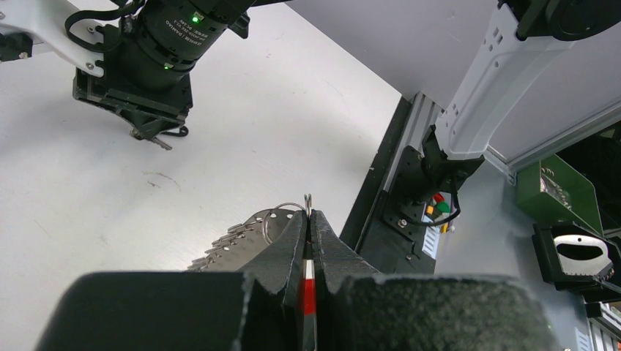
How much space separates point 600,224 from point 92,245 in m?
0.954

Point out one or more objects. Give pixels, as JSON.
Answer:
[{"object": "keyring", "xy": [287, 212]}]

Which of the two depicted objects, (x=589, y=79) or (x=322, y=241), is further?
(x=589, y=79)

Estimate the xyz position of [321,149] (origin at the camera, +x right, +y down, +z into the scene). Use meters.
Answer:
(0.012, -0.048, 0.522)

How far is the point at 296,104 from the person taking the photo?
547mm

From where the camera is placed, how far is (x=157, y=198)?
0.364 meters

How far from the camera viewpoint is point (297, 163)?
48.4 centimetres

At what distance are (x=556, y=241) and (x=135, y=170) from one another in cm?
75.9

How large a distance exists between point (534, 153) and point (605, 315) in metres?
0.356

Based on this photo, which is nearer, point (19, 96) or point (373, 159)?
point (19, 96)

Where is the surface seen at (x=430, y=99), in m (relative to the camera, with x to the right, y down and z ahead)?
(0.285, -0.194, 0.777)

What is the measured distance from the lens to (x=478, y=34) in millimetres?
643

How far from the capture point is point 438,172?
0.480 m

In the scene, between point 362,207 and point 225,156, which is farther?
point 362,207

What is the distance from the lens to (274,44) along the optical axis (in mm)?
599

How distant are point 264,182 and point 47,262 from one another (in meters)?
0.244

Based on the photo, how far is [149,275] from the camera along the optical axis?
34 mm

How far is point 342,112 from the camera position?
1.944 feet
